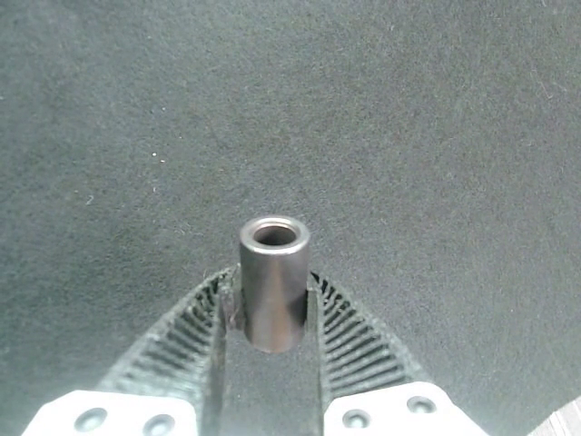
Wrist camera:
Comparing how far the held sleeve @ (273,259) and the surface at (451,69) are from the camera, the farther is the surface at (451,69).
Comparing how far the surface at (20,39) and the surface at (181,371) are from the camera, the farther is the surface at (20,39).
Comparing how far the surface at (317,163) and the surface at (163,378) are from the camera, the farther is the surface at (317,163).
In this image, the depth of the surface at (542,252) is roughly 22.5 centimetres.
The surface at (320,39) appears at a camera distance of 19.7 centimetres.
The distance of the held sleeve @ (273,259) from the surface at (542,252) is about 18.4 centimetres.
